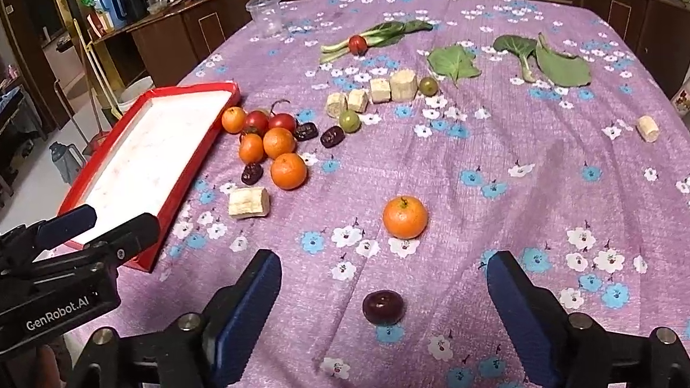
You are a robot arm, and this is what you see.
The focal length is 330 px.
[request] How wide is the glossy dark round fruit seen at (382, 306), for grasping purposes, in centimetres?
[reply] 3.0
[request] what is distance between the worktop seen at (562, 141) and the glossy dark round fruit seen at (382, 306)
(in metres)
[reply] 0.266
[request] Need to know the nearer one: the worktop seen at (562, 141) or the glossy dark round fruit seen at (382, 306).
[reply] glossy dark round fruit
